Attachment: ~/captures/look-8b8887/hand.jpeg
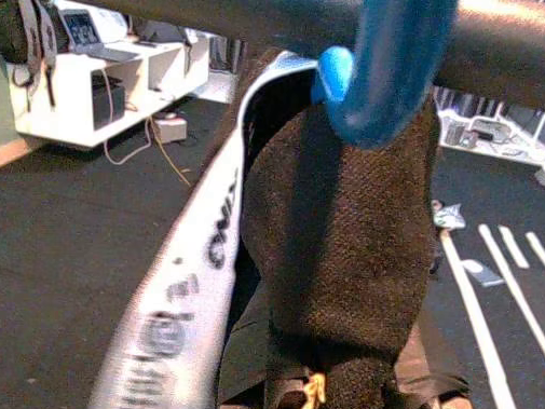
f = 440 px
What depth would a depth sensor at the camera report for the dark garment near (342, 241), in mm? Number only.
66

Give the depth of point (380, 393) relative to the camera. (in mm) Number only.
63

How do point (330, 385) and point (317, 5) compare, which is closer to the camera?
point (330, 385)

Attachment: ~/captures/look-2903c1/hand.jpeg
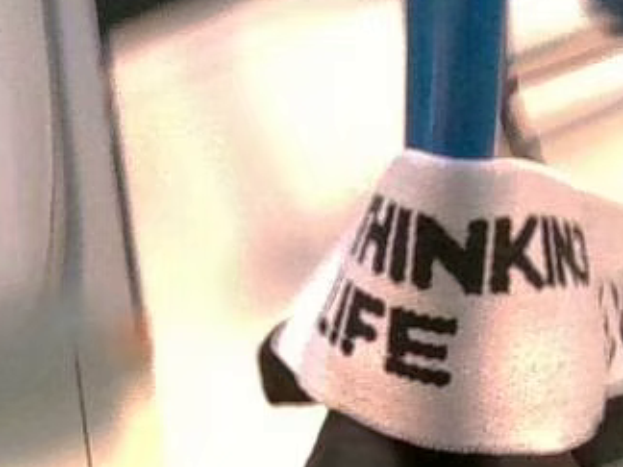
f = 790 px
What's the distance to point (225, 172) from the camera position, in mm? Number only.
866

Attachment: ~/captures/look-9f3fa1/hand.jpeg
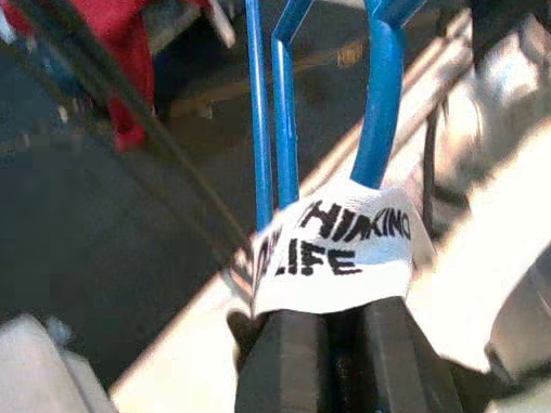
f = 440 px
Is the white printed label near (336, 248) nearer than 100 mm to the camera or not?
Yes

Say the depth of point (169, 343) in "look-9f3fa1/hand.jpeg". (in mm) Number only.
1036

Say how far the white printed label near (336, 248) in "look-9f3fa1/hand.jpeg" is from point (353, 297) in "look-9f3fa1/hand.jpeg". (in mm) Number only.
9

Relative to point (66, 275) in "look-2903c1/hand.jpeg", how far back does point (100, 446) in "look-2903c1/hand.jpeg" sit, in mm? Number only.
201

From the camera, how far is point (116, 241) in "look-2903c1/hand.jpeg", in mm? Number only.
706

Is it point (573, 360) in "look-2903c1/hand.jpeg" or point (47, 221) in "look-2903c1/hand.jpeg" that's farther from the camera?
point (47, 221) in "look-2903c1/hand.jpeg"

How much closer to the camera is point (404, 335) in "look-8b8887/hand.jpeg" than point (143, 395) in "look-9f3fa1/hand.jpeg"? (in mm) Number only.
916

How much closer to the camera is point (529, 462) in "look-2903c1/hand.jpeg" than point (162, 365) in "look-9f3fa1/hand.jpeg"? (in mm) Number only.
940

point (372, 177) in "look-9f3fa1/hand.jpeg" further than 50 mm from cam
Yes

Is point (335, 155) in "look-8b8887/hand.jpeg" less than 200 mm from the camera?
Yes

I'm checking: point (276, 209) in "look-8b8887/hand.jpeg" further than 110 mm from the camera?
No

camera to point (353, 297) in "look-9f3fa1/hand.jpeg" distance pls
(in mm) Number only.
74

